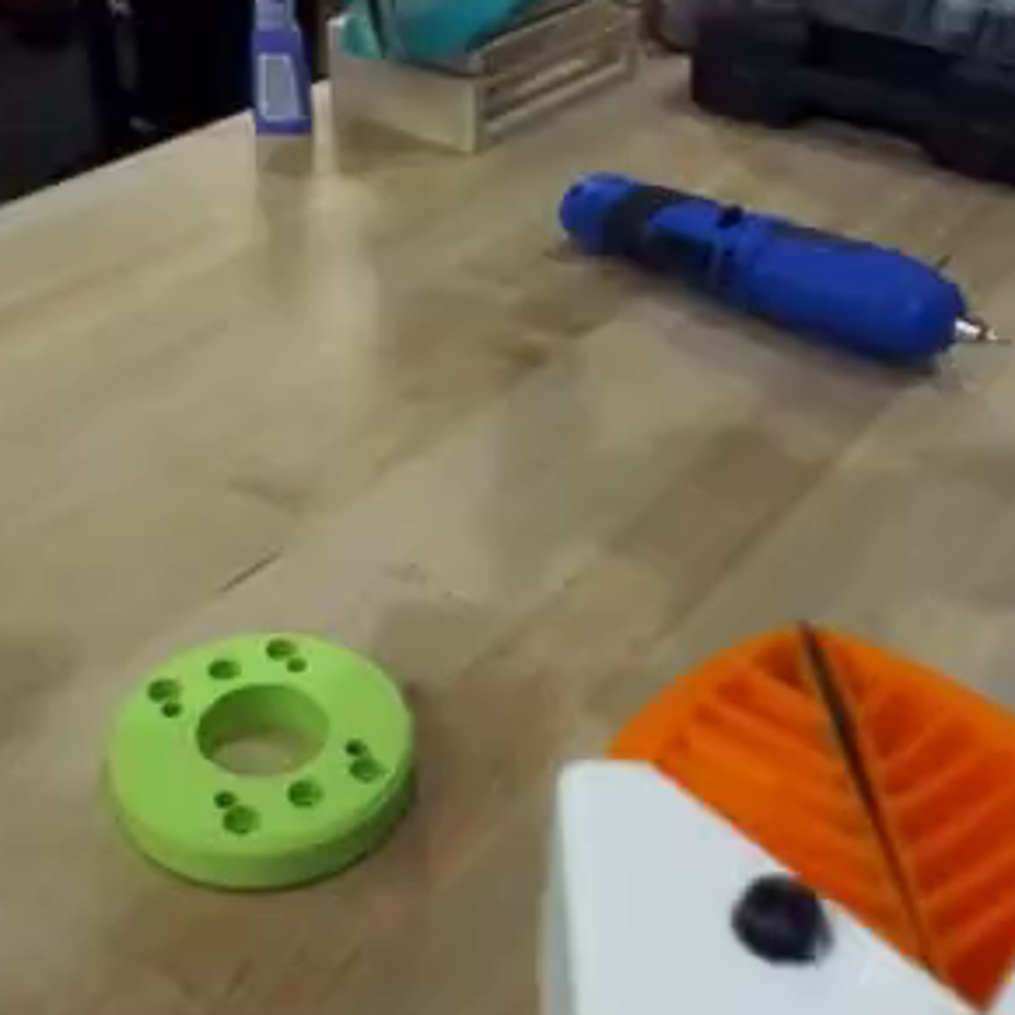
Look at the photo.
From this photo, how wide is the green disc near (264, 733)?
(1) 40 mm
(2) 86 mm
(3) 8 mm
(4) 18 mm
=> 2
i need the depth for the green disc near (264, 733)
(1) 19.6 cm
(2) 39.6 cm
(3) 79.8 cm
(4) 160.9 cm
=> 2
